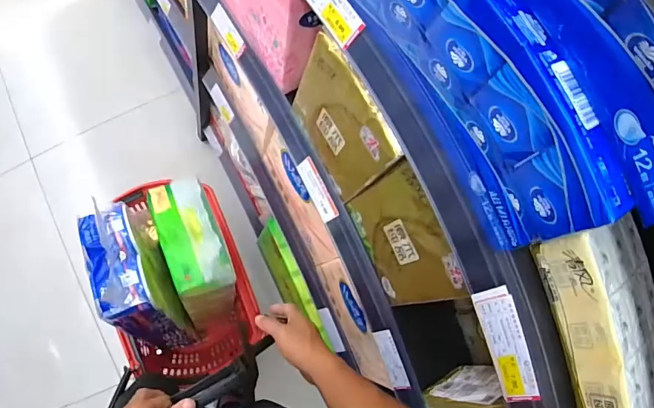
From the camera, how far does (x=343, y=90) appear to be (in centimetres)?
48.3

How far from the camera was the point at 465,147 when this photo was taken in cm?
34.1

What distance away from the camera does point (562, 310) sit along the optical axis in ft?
1.11

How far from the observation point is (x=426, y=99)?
0.36 m

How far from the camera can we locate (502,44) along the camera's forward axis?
245mm

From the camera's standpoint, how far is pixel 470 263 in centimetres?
36.9

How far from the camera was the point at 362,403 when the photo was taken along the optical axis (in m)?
0.47

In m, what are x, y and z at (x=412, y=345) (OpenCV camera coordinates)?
(0.189, 0.282, 0.915)

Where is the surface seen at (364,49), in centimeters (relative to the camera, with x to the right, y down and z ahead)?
(4.0, -13.7, 39.4)

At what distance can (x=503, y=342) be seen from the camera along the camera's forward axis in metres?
0.35

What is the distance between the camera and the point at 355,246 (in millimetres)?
651
